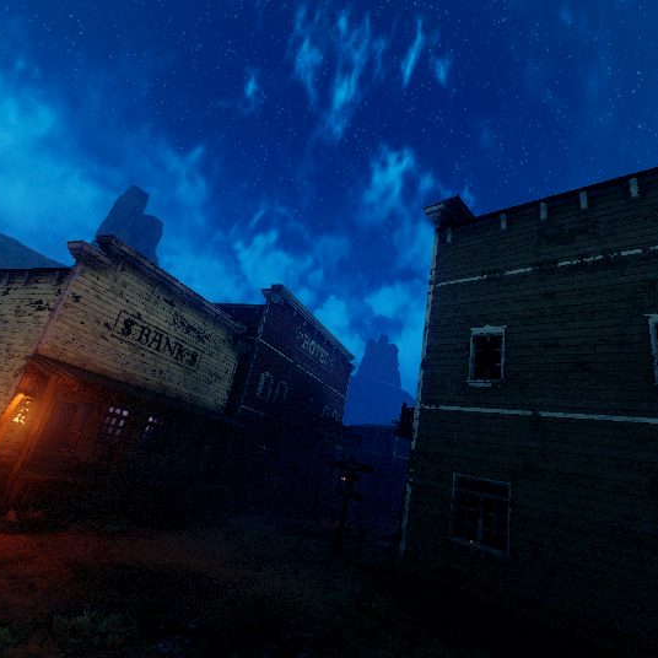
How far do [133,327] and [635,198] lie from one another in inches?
660

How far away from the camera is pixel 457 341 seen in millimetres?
11745

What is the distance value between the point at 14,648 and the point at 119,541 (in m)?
5.89

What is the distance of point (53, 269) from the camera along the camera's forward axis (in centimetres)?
1320

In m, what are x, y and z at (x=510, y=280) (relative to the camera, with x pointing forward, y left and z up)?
(11.33, -5.20, 1.42)

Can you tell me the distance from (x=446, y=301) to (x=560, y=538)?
21.8 ft

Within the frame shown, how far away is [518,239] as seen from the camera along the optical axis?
11.6m

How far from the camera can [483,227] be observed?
1259 centimetres

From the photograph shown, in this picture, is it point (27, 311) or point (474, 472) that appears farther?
point (27, 311)

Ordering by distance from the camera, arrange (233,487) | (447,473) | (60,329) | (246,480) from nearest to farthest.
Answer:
1. (447,473)
2. (60,329)
3. (233,487)
4. (246,480)

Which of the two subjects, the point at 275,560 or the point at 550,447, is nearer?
the point at 550,447

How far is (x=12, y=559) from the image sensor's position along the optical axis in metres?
7.90

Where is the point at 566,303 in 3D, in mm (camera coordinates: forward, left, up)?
(10089, -6039, 665)

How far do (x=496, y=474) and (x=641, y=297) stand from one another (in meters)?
5.29

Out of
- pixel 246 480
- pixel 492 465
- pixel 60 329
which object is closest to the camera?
pixel 492 465

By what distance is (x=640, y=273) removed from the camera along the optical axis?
9252 mm

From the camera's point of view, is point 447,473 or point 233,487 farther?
point 233,487

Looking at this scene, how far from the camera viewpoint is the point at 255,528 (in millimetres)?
16460

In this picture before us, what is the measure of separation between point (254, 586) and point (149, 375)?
9787 mm

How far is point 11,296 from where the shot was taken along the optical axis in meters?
14.0

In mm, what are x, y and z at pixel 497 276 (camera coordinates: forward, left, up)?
(11633, -4981, 1569)

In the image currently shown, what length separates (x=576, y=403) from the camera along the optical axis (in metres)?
9.22

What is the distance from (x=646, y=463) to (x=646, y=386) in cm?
156
